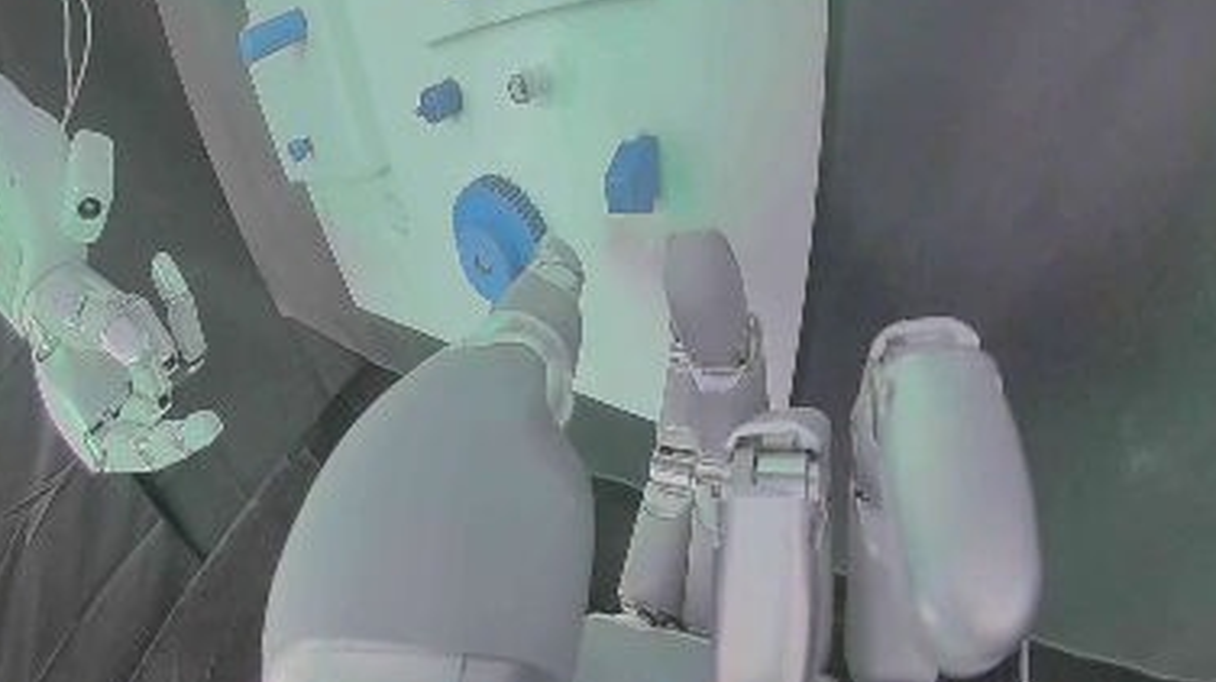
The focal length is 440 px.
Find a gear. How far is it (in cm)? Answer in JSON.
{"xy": [496, 227], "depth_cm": 19.8}
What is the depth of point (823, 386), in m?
0.170
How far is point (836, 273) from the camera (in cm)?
14.2
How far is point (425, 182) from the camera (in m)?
0.232
